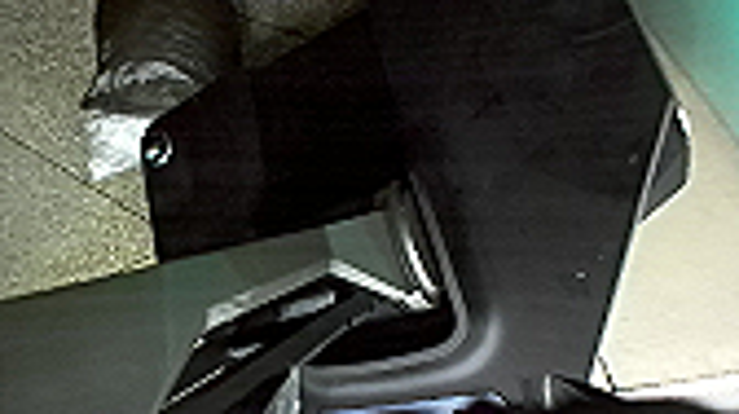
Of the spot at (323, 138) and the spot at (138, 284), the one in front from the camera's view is the spot at (138, 284).
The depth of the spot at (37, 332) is 4.4 inches.
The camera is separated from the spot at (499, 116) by 15.6 inches.
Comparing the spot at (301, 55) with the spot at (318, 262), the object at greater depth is the spot at (301, 55).
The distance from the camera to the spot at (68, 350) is 4.6 inches.
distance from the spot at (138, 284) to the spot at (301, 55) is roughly 18.1 inches
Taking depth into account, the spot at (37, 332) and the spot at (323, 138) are 16.0 inches apart.
